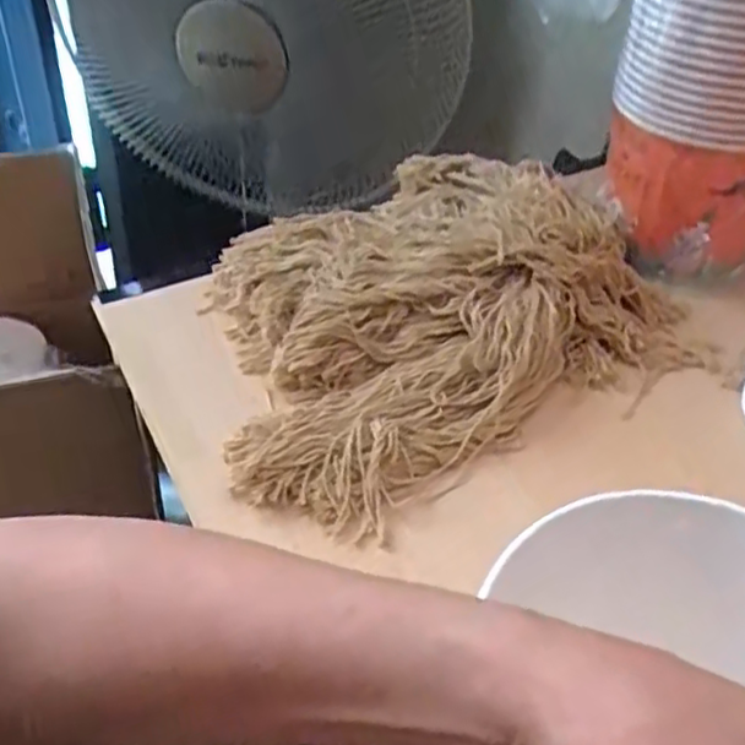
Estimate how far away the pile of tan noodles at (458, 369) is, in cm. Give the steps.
Opposite edges: (224, 459), (625, 241)
Actual size ≈ 34.1 cm
Apparent size = sqrt((625 - 224)^2 + (459 - 241)^2) = 456 px
Focal length ≈ 800 px
Depth = focal length * actual size / apparent size = 800 * 34.1 / 456 = 59.8 cm
